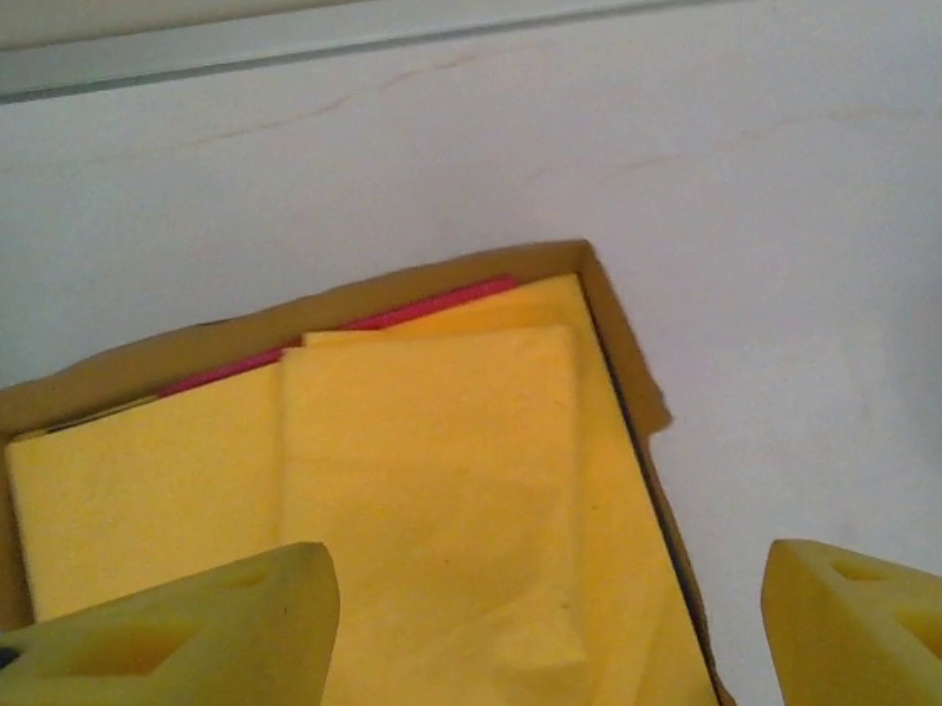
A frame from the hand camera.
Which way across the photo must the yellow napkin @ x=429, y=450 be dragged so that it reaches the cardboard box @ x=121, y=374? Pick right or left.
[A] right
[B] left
B
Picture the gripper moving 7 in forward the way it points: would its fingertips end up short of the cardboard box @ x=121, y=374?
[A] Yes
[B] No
B
